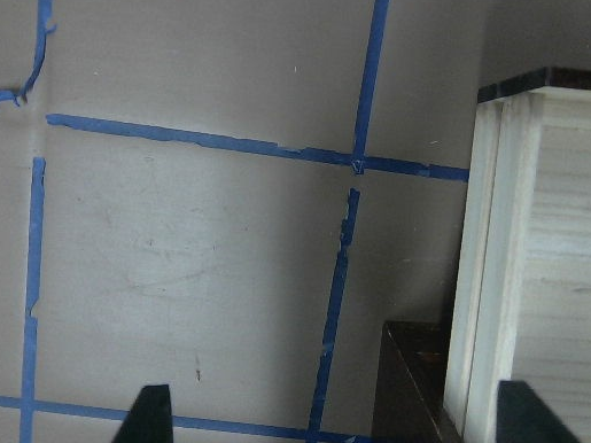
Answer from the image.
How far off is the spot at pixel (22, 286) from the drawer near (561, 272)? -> 389 millimetres
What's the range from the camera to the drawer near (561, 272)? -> 311 millimetres
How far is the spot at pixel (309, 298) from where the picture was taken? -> 432 millimetres
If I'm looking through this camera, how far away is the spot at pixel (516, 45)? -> 392 millimetres
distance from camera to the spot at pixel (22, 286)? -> 421 millimetres
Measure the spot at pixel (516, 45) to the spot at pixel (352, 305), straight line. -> 236 millimetres
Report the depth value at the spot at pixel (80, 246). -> 416 millimetres
